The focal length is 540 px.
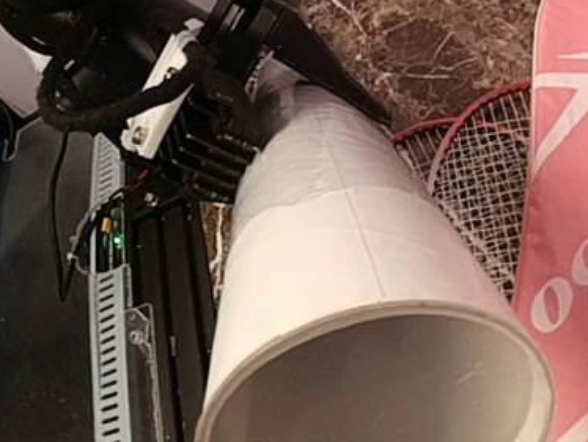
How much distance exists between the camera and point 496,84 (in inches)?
17.06

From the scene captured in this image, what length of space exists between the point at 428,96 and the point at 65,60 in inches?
12.59

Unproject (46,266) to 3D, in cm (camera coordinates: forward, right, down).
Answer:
(53.7, -26.5, 5.1)

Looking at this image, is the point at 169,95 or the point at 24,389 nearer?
the point at 169,95

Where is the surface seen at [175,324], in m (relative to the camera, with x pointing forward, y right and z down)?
(0.435, -0.097, 0.087)

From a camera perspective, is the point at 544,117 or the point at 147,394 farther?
the point at 147,394

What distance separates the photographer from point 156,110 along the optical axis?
18.2cm

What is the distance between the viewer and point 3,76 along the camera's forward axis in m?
0.671

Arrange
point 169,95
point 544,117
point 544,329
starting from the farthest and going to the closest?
point 544,117 > point 544,329 > point 169,95

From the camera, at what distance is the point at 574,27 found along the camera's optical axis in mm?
397

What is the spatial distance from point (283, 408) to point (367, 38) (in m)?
0.464

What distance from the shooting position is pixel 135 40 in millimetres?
230

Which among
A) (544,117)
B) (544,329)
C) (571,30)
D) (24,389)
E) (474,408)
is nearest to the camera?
(474,408)

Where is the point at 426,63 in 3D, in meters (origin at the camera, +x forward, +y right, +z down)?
(0.476, 0.125, -0.143)

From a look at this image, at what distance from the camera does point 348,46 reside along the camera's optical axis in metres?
0.529

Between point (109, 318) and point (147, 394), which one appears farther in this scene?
point (109, 318)

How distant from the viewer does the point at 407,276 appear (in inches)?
3.52

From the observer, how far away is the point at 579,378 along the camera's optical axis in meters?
0.272

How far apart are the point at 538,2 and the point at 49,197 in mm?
580

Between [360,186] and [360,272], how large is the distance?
0.133 ft

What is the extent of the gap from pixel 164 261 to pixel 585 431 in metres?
0.366

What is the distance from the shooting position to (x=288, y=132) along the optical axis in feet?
0.598

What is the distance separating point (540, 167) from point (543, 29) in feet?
0.465
